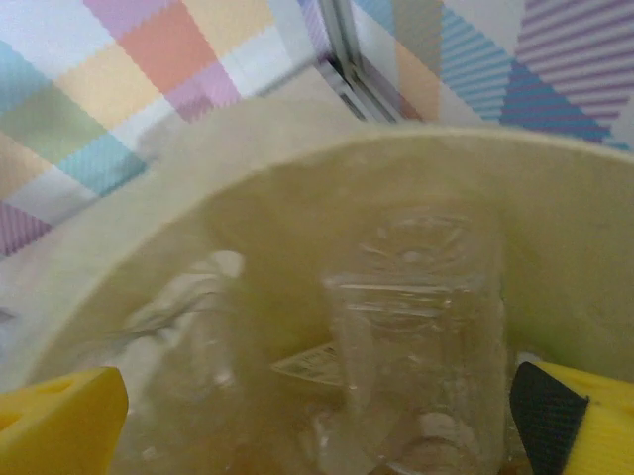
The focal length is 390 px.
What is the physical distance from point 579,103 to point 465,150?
0.19 metres

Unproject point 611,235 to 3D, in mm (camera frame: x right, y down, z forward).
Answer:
(99, -1, 128)

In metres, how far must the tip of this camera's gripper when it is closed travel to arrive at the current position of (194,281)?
0.08

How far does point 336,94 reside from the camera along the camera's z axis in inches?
21.01

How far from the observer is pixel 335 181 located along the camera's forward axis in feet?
0.47

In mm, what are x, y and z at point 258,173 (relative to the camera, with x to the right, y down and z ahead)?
(-18, -22, 131)

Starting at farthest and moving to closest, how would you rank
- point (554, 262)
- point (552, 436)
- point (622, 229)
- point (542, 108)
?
1. point (542, 108)
2. point (554, 262)
3. point (622, 229)
4. point (552, 436)

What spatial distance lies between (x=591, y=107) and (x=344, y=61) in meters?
0.39

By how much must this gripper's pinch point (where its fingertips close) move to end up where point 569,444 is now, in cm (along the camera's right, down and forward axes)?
(4.7, 0.4, -1.9)

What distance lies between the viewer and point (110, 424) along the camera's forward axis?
0.09 m

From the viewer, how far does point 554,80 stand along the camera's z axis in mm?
261

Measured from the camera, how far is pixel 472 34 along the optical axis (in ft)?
1.03

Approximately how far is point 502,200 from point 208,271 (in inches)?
4.41

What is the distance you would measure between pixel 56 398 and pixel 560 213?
150mm

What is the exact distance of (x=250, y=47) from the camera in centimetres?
51.7

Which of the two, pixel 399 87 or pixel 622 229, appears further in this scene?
pixel 399 87

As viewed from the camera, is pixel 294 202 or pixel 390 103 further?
pixel 390 103

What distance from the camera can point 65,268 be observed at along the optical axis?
0.13 meters

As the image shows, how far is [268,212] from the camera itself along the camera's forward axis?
0.15 m

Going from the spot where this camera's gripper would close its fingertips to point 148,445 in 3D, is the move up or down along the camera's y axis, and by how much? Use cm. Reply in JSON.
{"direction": "down", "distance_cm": 4.6}

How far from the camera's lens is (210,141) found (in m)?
0.13

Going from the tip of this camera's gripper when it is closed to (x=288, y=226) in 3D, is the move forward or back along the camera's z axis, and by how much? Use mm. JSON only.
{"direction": "forward", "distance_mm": 63}

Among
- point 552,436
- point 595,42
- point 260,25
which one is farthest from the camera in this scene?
point 260,25

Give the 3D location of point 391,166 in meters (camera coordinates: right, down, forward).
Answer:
(0.028, -0.026, 0.138)

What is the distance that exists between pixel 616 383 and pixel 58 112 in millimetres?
568

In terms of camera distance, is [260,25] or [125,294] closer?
[125,294]

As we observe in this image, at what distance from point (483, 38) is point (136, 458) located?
0.35m
